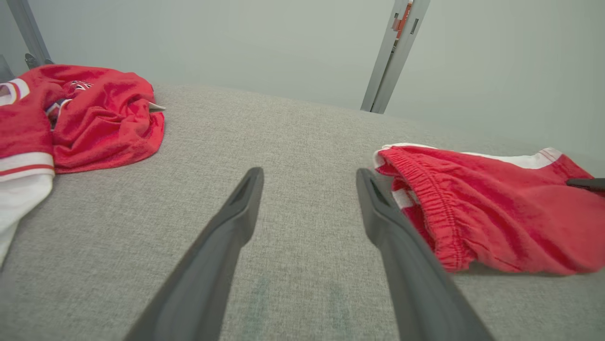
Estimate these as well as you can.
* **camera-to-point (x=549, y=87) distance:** 24.2 inches.
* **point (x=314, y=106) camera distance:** 14.8 inches.
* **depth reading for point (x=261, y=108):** 13.2 inches.
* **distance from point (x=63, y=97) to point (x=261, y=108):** 8.5 inches.
